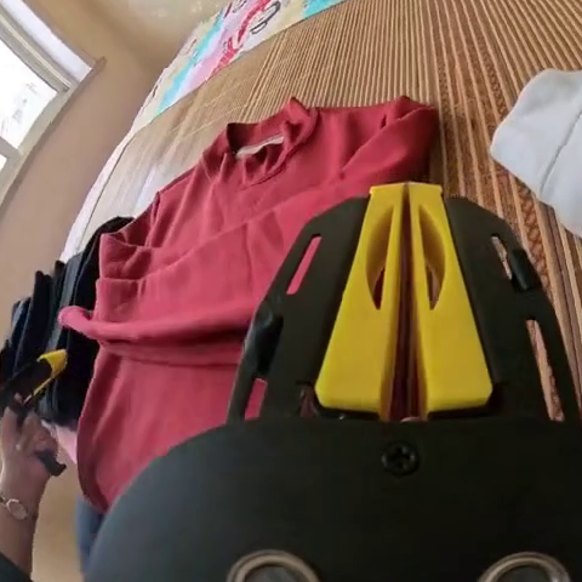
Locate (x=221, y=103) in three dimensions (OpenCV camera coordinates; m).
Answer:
(-0.183, -0.410, 0.711)

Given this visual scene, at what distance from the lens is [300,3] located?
28.77 inches

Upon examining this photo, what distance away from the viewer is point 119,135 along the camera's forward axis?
1.759m

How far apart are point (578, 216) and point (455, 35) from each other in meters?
0.339

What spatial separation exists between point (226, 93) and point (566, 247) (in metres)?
0.786

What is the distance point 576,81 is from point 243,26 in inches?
47.38

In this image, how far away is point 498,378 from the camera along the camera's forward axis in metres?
0.059

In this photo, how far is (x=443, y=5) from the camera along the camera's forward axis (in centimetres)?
34.8

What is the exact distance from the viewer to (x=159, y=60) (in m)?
1.800

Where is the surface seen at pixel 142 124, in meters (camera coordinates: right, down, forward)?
(-0.628, -0.600, 1.219)

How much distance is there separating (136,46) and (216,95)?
5.288 ft

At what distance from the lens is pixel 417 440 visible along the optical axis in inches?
2.06

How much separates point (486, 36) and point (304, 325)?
16.55 inches

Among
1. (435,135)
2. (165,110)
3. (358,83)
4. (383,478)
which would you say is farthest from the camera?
(165,110)

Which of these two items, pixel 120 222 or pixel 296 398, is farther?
pixel 120 222

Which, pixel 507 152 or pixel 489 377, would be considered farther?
pixel 507 152

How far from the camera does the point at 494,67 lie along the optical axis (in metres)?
0.256

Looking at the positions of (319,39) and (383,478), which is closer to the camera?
(383,478)

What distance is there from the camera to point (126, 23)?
1.575 metres

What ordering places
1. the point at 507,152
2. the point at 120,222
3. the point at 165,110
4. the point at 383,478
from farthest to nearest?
the point at 165,110, the point at 120,222, the point at 507,152, the point at 383,478

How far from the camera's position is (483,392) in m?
0.059

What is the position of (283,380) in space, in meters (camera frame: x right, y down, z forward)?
(-0.002, 0.018, 0.073)

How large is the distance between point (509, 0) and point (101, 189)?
1371mm
